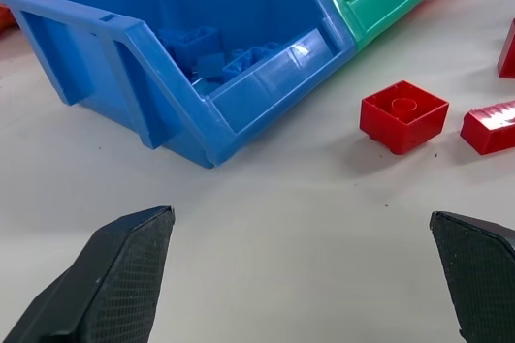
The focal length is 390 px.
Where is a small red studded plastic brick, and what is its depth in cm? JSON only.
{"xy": [402, 116], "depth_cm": 19.9}
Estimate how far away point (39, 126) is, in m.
0.27
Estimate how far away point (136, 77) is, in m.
0.18
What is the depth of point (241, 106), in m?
0.18
